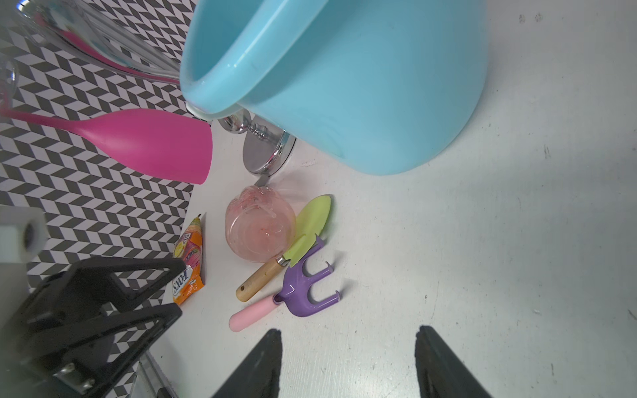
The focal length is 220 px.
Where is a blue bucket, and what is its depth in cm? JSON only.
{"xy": [363, 75], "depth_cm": 11.1}
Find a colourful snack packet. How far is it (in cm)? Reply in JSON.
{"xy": [186, 284], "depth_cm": 45.2}
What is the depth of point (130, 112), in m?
0.249
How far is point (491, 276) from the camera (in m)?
0.167
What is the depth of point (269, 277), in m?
0.296
